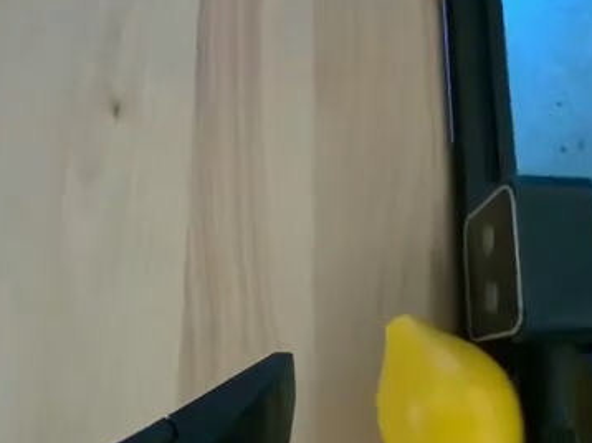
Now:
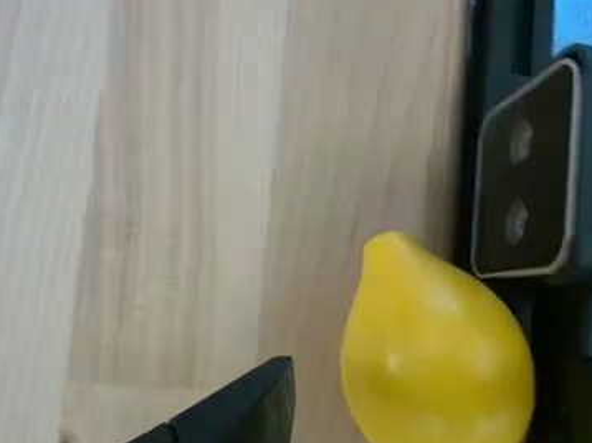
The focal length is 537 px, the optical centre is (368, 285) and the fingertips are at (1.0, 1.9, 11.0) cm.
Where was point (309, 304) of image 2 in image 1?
[350, 374]
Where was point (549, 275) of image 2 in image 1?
[513, 336]
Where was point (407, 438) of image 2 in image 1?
out of view
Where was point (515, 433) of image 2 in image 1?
out of view
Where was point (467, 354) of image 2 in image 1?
[468, 402]
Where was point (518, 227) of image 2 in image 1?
[494, 301]
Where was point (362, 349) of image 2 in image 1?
[391, 404]
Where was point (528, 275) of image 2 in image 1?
[501, 337]
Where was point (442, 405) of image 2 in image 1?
[454, 441]
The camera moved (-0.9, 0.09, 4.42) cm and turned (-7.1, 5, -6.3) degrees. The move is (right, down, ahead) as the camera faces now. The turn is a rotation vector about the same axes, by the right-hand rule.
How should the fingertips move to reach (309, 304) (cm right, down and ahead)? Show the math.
Same point in image 1: (350, 374)
Lens distortion: small, but the point shifts too little to triangulate reliably
Depth ≈ 14.5 cm
Right of the camera = (x - centre x) × depth / focal length = (309 - 368) × 14.5 / 537 = -1.6 cm
Down from the camera = (y - centre y) × depth / focal length = (304 - 285) × 14.5 / 537 = 0.5 cm
From the fingertips = (right, down, depth) - fingertips = (-1.6, 0.5, 14.5) - (1.0, 1.9, 11.0) = (-2.6, -1.4, 3.5) cm
Between the fingers? no
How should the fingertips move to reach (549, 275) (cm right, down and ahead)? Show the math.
Same point in image 1: (513, 336)
Lens distortion: small
Without the rotation = (513, 336) rotated by (7.1, -5, 6.3) degrees = (460, 282)
Disparity in x = 460 - 549 = -89 px
Pixels from centre = 460 - 368 = 92 px
Depth = (focal length × move right - pixels from centre × move ahead) / disparity = (537 × (-0.9) - 92 × 4.42) / (-89) = (-483.3 - 406.64) / (-89) = -889.94 / (-89) = 10.0 cm
Right of the camera = (x - centre x) × depth / focal length = (549 - 368) × 10.0 / 537 = 3.4 cm
Down from the camera = (y - centre y) × depth / focal length = (275 - 285) × 10.0 / 537 = -0.2 cm
From the fingertips = (right, down, depth) - fingertips = (3.4, -0.2, 10.0) - (1.0, 1.9, 11.0) = (2.4, -2.1, -1.0) cm
Between the fingers? no
